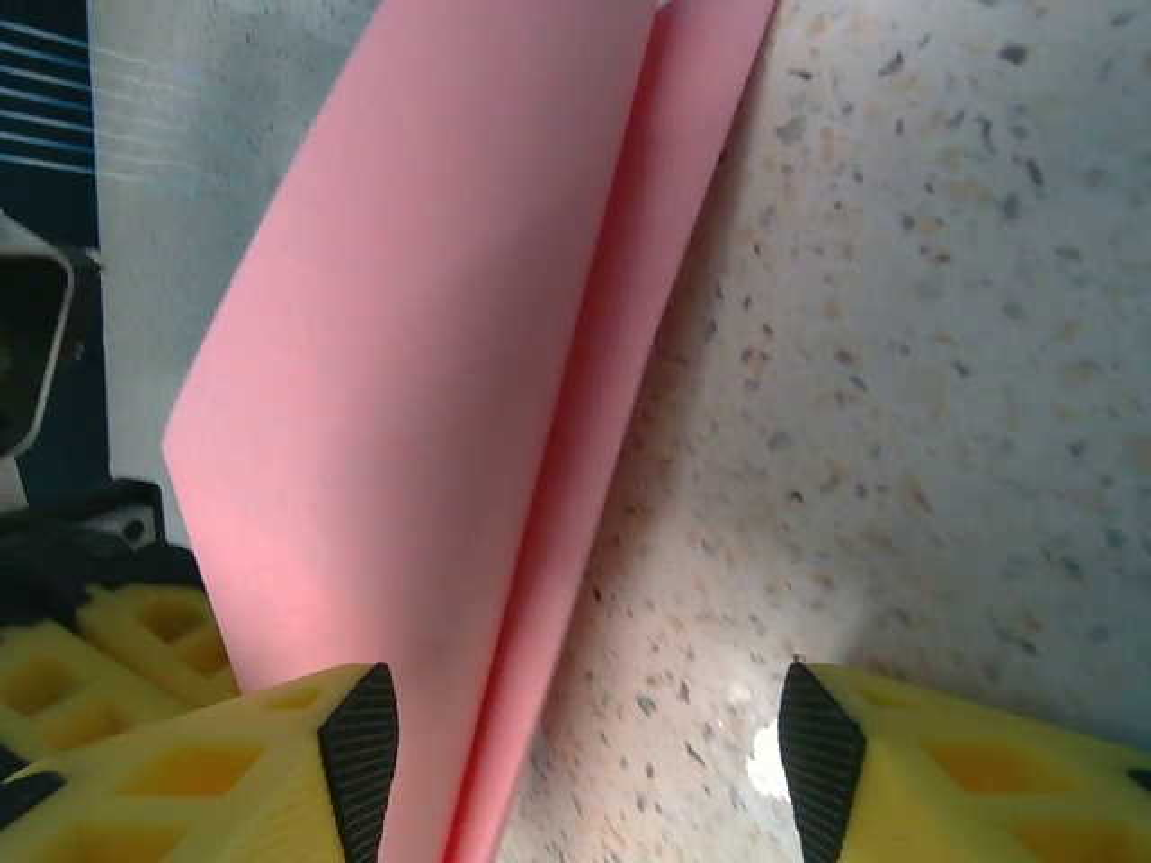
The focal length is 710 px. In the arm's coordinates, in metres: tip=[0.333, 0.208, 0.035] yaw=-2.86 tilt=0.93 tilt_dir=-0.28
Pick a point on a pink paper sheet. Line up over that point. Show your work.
Pink paper sheet: at (365, 412)
Where the gripper would land: (719, 654)
Gap right in the image: about -0.023 m
Gap up in the image: about 0.039 m
Image right, in the arm's axes = (cos(yaw), sin(yaw)) = (cos(-2.86), sin(-2.86)) = (-0.961, -0.278)
Image up, in the arm's axes = (-sin(yaw), cos(yaw)) = (0.278, -0.961)
Move = gap right * image right + gap up * image up = -0.023 * (-0.961, -0.278) + 0.039 * (0.278, -0.961) = (0.033, -0.031) m
New position = tip + move = (0.333, 0.208) + (0.033, -0.031) = (0.366, 0.177) m
Length of the move = sqrt(0.033^2 + (-0.031)^2) = 0.045 m
Lined up before the move (within 0.02 m)? 0.045 >= 0.02, so no
